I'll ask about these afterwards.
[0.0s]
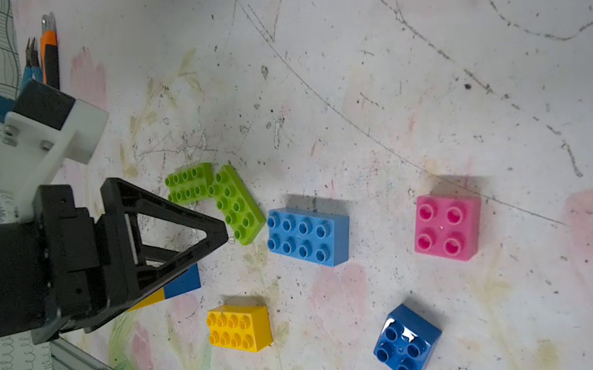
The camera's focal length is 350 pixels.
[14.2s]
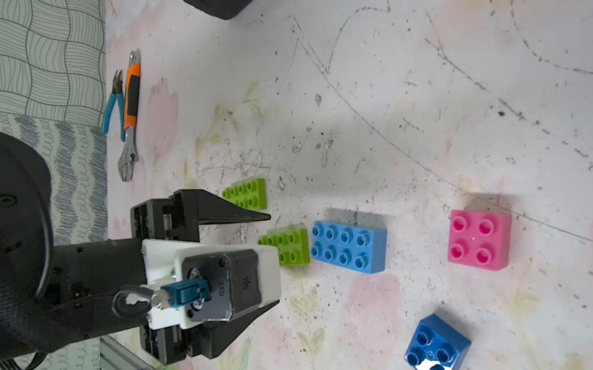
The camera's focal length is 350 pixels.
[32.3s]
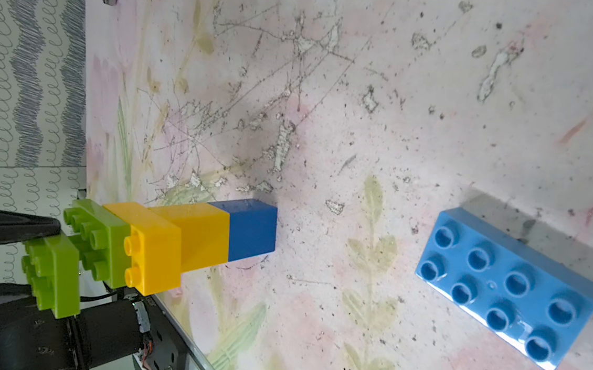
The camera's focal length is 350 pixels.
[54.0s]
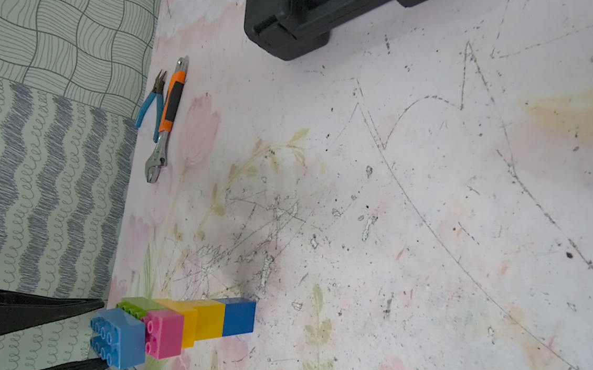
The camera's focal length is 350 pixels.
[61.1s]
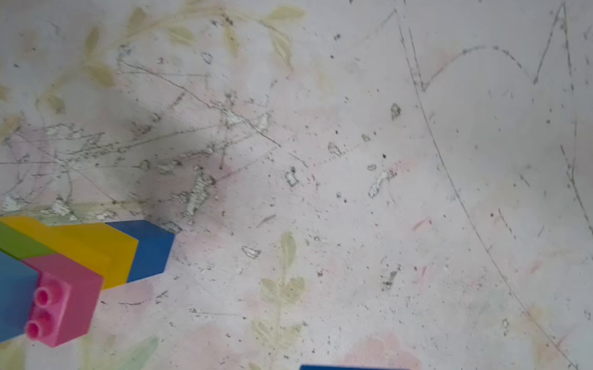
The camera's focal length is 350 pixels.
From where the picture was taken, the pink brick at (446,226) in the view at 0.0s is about 7 inches away.
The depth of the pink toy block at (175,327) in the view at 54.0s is 12 inches.
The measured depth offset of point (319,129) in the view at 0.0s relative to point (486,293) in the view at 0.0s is 3 inches.
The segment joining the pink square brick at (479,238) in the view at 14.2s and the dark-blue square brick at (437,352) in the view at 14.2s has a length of 3 inches.
